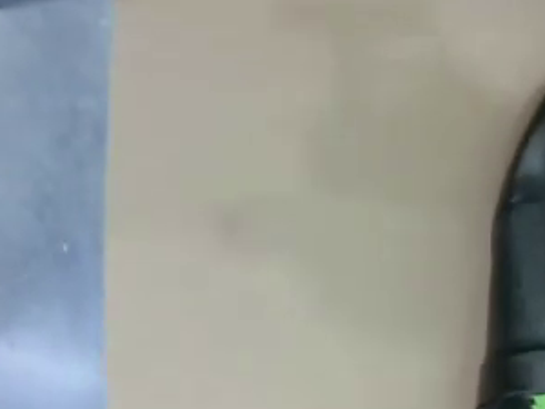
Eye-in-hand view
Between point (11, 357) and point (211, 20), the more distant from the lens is point (11, 357).
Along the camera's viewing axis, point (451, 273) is 0.379 metres out.
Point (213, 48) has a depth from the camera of 0.379 metres.
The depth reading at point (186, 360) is 0.434 metres.
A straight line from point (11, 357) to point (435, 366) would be 1.521 metres long.
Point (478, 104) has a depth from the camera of 0.353 metres.
